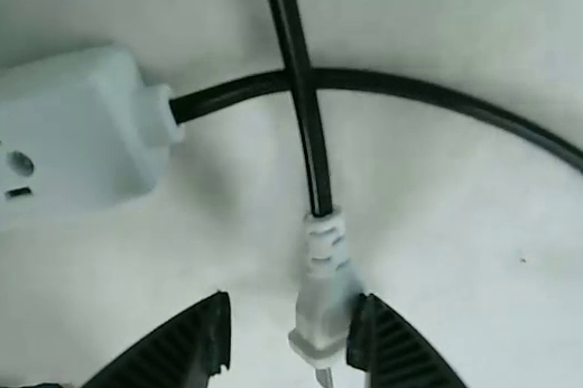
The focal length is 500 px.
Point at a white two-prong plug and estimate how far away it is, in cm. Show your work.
Location: (323, 316)
Edges: (299, 295), (355, 303)
Span in the image = √((355 − 299)² + (303 − 295)²) = 57 px
True span ≈ 1.5 cm
Depth = focal length × true span / span in the image = 500 × 1.5 / 57 = 13.2 cm
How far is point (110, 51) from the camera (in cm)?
10.3
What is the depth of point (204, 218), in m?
0.13
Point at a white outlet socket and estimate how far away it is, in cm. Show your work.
Location: (46, 136)
Edges: (19, 67), (61, 215)
Span in the image = √((61 − 19)² + (215 − 67)²) = 154 px
True span ≈ 3.3 cm
Depth = focal length × true span / span in the image = 500 × 3.3 / 154 = 10.7 cm
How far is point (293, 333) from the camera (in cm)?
14.6
